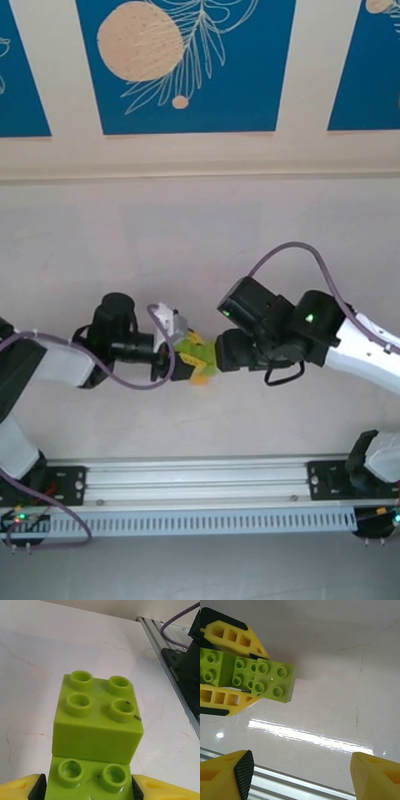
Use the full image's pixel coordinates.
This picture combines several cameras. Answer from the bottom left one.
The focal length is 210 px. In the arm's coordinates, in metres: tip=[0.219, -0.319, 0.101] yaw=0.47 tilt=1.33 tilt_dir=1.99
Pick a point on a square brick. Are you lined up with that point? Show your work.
Square brick: pixel (97, 717)
Where the gripper would land if it went straight down: (86, 785)
Gap right in the picture ≈ -0.002 m
Gap up in the picture ≈ 0.008 m
Picture right, in the arm's axes = (cos(yaw), sin(yaw)) = (cos(0.47), sin(0.47)) = (0.892, 0.453)
Picture up, in the arm's axes = (-sin(yaw), cos(yaw)) = (-0.453, 0.892)
Move = gap right · picture right + gap up · picture up = -0.002 · (0.892, 0.453) + 0.008 · (-0.453, 0.892) = (-0.005, 0.006) m
Goal = tip + move = (0.219, -0.319) + (-0.005, 0.006) = (0.214, -0.313) m
Length of the move = √((-0.005)² + 0.006²) = 0.008 m
Lined up (within 0.02 m)? 0.008 < 0.02, so yes
